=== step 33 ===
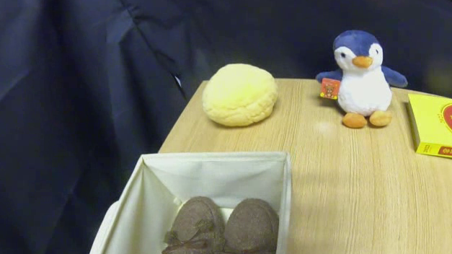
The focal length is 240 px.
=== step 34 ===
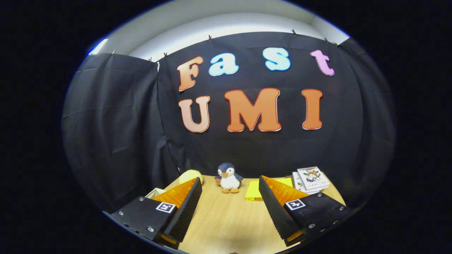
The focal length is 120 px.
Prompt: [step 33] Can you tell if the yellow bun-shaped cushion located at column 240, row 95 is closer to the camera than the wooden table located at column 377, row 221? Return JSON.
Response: {"value": false}

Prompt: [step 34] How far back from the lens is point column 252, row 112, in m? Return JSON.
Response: {"value_m": 0.74}

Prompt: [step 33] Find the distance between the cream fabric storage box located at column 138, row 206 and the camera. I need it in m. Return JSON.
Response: {"value_m": 0.28}

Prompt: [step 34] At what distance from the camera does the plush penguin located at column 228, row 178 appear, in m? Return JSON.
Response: {"value_m": 0.64}

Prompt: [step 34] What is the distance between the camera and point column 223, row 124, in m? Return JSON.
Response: {"value_m": 0.83}

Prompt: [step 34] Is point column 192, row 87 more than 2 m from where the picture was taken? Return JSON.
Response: {"value": false}

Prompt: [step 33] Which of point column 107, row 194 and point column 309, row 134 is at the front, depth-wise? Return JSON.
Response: {"value": "point column 309, row 134"}

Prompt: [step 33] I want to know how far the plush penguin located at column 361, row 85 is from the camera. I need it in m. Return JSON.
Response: {"value_m": 0.42}

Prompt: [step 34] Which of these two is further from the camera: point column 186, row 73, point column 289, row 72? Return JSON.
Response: {"value": "point column 186, row 73"}

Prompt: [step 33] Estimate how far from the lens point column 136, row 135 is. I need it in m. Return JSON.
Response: {"value_m": 0.88}

